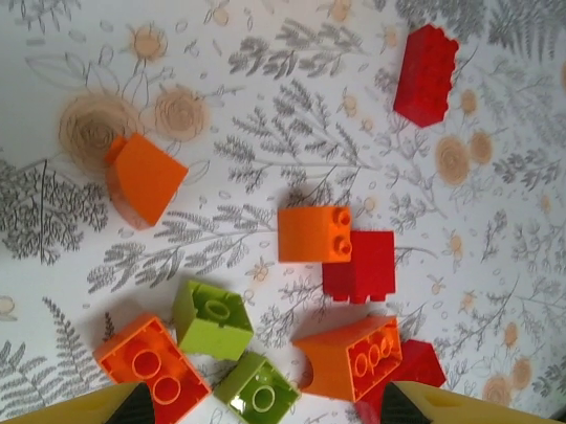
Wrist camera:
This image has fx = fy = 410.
Pushing the orange brick at x=145, y=177 leftward: does that bring it nearer the image centre?
A: yes
B: no
B
Which way should the gripper move sideways to back away from the small orange lego at x=140, y=355, left or right, from the camera's view?
A: right
B: left
A
When a scanner sweeps this picture from top to bottom, does it reach the small orange lego at x=140, y=355 later than the orange brick at x=145, y=177?
A: no
B: yes
B
Scanning this photo from top to bottom, which of the small orange lego at x=140, y=355 or the orange brick at x=145, y=177 do you reach last?
A: the small orange lego
B: the orange brick
A
